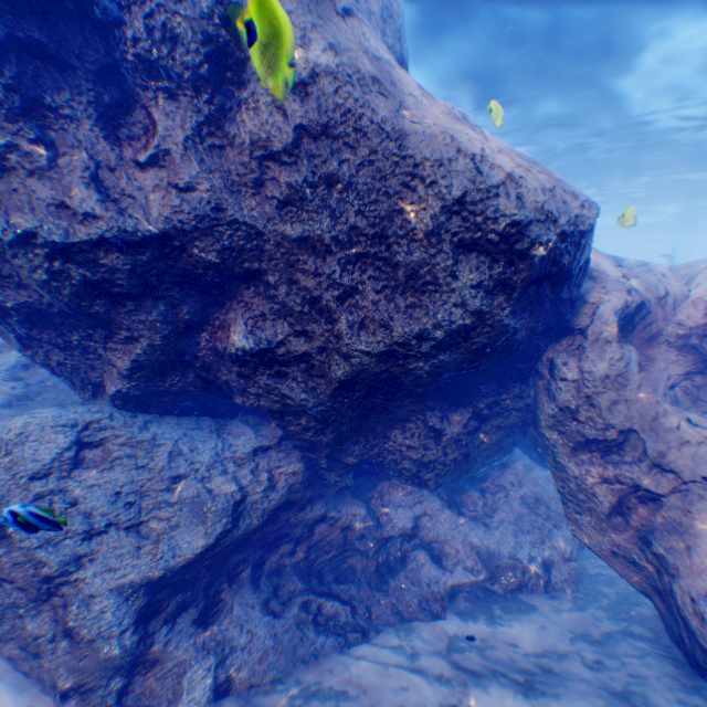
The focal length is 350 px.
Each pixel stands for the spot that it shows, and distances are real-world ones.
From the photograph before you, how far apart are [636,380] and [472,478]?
13.4ft

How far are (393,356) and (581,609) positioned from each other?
5.30m

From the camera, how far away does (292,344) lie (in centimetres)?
437

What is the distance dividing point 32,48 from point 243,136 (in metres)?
2.08

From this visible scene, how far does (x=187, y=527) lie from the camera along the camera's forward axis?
4801 mm

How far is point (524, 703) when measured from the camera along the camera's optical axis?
3904 millimetres

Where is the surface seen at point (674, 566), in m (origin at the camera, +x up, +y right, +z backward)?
(-2.69, 4.06, -4.47)

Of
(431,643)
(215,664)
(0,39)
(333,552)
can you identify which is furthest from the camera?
(333,552)

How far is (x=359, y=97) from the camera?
372 centimetres

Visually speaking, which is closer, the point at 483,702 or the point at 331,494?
the point at 483,702

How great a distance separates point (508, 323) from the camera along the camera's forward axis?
171 inches

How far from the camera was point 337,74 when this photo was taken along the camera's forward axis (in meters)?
3.68

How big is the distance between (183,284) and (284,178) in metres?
1.78

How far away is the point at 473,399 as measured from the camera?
5.85 m

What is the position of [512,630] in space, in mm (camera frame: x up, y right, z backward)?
(-4122, 2361, -5266)

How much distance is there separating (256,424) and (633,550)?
5841 mm

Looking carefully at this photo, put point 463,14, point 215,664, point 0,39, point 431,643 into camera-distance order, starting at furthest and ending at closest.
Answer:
point 463,14
point 431,643
point 215,664
point 0,39

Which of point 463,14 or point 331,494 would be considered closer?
point 331,494

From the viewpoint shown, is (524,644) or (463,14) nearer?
(524,644)

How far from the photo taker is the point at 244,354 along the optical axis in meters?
4.32

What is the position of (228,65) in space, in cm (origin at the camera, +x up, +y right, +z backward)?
(316, -138, -388)

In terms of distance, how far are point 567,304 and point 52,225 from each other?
642 centimetres

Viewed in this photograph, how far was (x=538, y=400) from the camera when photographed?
18.6 feet
